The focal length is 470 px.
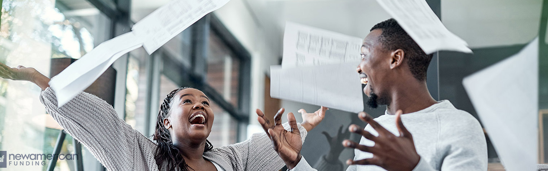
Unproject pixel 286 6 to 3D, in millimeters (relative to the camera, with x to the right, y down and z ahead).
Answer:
(75, -471, 2797)

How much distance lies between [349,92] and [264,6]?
6.53ft

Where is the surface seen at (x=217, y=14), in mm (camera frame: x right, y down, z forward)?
(-491, -610, 4059)

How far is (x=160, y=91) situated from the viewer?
11.5ft

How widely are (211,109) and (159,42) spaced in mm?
361

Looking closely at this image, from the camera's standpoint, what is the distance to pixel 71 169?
7.25ft

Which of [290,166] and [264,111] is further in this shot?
[264,111]

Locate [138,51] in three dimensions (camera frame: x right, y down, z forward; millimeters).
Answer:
(-947, -236, 3289)

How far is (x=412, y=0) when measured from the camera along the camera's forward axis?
1.10 meters

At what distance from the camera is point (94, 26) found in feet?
8.83

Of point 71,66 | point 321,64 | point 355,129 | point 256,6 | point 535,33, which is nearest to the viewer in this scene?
point 355,129

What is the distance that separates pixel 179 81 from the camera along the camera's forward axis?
12.5ft

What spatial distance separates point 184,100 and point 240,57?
10.8ft

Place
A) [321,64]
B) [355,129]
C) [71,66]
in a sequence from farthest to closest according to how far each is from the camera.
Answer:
[321,64]
[71,66]
[355,129]

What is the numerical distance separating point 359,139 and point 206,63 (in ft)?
9.16

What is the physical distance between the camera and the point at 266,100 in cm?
384

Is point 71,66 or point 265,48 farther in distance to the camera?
point 265,48

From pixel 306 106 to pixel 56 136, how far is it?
1285 mm

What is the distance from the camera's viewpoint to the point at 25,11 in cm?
198

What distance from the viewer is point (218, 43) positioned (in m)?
4.42

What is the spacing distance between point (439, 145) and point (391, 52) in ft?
0.83

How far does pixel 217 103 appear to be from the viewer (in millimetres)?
4279

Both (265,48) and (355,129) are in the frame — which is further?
(265,48)
